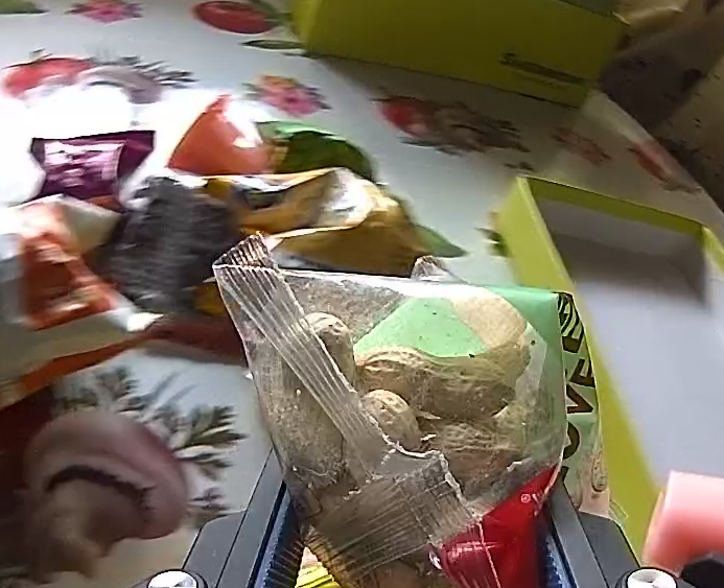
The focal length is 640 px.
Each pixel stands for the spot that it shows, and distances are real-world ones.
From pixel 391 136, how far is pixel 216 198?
0.608ft

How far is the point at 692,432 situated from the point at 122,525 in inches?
10.23

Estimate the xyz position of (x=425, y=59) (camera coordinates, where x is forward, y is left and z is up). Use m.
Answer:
(0.490, -0.049, 0.188)

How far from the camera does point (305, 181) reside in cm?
24.7

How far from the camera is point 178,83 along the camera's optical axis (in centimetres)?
37.6

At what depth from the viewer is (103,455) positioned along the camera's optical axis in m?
0.196

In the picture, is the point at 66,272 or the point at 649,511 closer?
the point at 66,272

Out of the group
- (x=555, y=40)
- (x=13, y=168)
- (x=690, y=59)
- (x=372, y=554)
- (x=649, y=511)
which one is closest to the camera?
(x=372, y=554)

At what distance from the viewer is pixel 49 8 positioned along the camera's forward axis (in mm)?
407

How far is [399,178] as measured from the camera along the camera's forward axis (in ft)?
1.208

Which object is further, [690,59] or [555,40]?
[690,59]

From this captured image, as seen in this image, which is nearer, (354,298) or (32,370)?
(354,298)

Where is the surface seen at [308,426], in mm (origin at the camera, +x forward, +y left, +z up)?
(95, 8, -20)

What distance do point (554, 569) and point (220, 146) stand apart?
0.821ft

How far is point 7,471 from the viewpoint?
179mm

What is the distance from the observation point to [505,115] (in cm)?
48.7

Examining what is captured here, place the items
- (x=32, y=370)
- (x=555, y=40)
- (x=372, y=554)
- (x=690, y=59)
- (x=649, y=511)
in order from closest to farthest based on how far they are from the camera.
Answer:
(x=372, y=554)
(x=32, y=370)
(x=649, y=511)
(x=555, y=40)
(x=690, y=59)

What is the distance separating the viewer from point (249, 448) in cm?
21.6

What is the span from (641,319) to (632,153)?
0.252 meters

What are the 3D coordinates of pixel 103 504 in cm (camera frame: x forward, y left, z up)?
(18.4, 8.2, -6.6)

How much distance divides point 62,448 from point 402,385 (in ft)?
0.483

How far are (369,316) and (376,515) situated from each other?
0.101 ft

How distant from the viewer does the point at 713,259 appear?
37.3cm
